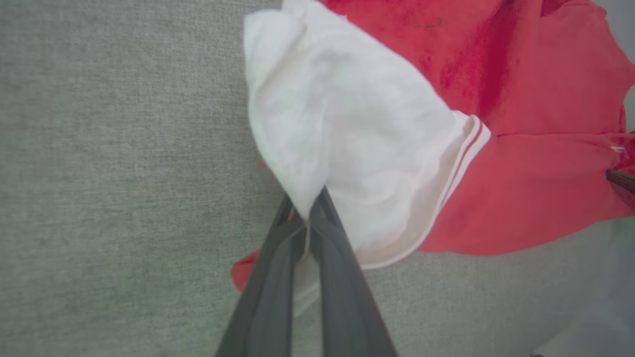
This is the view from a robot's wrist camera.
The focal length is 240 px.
How far is point x=492, y=217 from me, looking through this camera? Approximately 0.175 meters.
Depth of point x=556, y=110 from the viewer? Approximately 0.212 meters.
Check if point x=203, y=278 is closer to camera than point x=559, y=72. Write 1 for yes and 0 for no. 1
